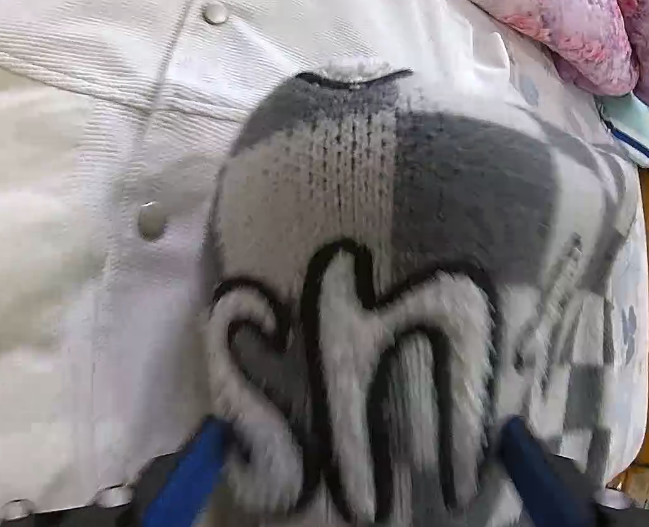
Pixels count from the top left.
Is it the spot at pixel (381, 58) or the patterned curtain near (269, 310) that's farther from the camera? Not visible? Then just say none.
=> none
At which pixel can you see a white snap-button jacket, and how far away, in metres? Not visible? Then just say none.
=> (48, 193), 0.125 metres
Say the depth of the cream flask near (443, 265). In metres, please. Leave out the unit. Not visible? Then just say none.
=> none
